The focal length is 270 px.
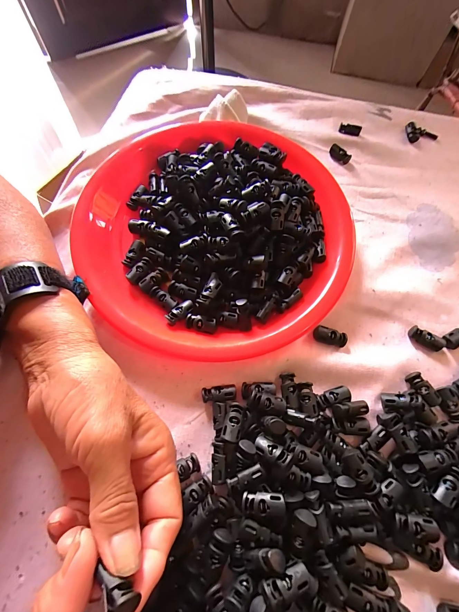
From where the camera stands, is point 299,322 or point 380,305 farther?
point 380,305

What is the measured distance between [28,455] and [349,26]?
1627 millimetres

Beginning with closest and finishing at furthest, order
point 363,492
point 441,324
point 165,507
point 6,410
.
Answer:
point 165,507
point 363,492
point 6,410
point 441,324

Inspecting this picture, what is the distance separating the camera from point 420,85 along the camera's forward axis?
1.167 meters

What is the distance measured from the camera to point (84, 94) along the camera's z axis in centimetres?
108.2

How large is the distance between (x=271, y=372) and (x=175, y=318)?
3.69 inches

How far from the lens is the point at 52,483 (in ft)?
0.642

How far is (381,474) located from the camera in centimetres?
18.8

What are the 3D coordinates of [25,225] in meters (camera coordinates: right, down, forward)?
(-0.173, -0.068, 0.228)

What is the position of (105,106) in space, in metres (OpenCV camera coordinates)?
(-0.489, -0.787, 1.066)

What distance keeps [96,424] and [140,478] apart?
0.160 feet

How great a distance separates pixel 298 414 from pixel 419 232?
23.5cm

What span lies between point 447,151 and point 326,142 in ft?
0.514

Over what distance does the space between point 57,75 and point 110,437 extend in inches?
62.62

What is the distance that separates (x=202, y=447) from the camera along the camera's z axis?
209mm

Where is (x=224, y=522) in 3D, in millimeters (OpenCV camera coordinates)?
(-3, 146, 182)

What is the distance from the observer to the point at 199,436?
0.212 metres

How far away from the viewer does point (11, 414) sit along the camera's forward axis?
0.691ft

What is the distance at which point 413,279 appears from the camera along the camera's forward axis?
0.269 m

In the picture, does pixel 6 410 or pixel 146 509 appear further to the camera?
pixel 6 410

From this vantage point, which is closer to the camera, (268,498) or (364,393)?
(268,498)

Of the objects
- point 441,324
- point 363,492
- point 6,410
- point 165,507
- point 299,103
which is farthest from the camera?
point 299,103

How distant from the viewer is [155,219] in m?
0.262
